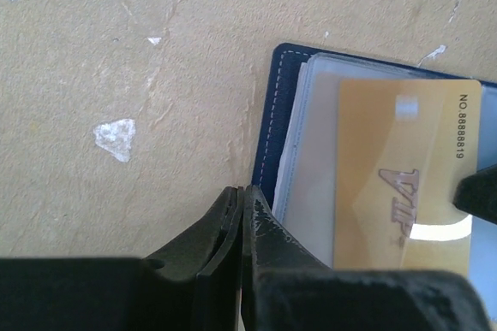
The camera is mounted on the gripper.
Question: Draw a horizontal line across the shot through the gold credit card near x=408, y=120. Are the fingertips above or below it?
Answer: below

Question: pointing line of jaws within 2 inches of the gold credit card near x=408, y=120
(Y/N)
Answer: N

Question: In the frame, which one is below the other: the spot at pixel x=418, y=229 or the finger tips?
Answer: the spot at pixel x=418, y=229

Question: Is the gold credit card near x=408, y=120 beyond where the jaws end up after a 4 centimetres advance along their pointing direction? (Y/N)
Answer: N

